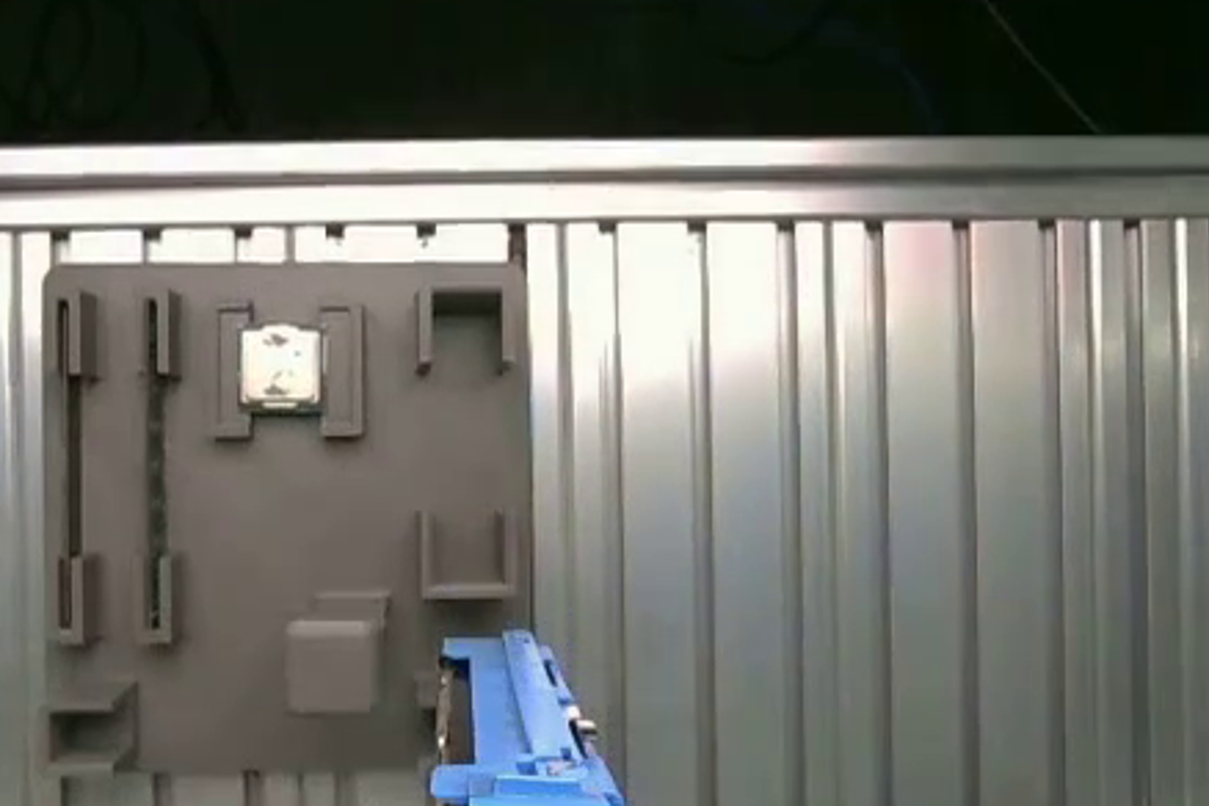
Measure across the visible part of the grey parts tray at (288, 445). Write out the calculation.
Physical span ≈ 21.5 cm
Opposite edges: (287, 266), (287, 768)
Span in pixels = 768 - 266 = 502 px
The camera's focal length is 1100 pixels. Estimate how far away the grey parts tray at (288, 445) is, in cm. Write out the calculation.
Distance from the camera = focal length * physical span / span in pixels = 1100 * 21.5 / 502 = 47.1 cm
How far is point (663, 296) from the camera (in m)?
0.48
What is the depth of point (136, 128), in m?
1.30
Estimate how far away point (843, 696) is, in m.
0.48
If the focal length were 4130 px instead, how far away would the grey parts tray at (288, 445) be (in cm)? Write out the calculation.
Distance from the camera = focal length * physical span / span in pixels = 4130 * 21.5 / 502 = 176.9 cm
